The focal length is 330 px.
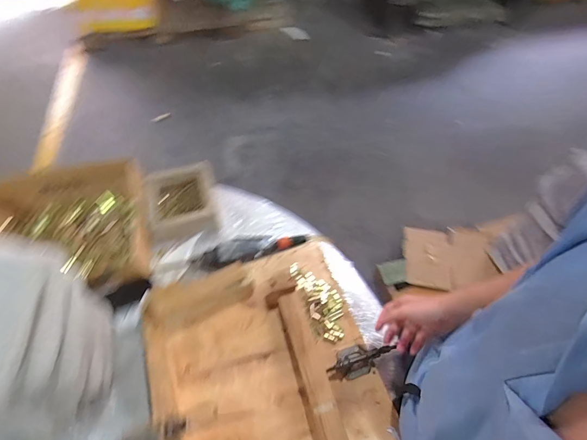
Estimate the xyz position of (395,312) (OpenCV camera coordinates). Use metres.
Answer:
(0.186, 0.169, 0.609)

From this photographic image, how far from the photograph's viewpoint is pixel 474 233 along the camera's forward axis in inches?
60.42

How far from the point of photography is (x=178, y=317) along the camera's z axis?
0.709 metres

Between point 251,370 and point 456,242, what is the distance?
4.058 ft

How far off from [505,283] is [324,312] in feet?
1.161

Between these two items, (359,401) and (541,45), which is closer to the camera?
(359,401)

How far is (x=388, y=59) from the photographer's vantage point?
255.2cm

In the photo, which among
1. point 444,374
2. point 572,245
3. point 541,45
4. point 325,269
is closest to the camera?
point 572,245

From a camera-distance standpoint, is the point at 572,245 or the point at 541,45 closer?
the point at 572,245

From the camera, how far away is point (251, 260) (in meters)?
0.790

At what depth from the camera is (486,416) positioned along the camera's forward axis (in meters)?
0.291

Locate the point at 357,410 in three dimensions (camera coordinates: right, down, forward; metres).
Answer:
(0.122, 0.367, 0.643)

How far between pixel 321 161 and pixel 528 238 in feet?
3.783

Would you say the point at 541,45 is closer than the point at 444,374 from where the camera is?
No

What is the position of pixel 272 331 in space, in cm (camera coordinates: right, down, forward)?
(-4.7, 25.1, 75.0)

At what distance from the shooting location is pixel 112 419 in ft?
2.144

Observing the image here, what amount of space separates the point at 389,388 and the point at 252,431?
0.282 meters

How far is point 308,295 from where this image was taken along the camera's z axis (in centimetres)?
75.2

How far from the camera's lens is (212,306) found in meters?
0.744

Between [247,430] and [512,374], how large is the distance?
52.8cm

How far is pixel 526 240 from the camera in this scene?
120.6 centimetres

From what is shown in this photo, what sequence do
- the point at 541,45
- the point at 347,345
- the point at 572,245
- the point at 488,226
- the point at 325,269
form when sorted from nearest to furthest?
the point at 572,245 < the point at 347,345 < the point at 325,269 < the point at 488,226 < the point at 541,45

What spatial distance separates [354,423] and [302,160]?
148.3 centimetres
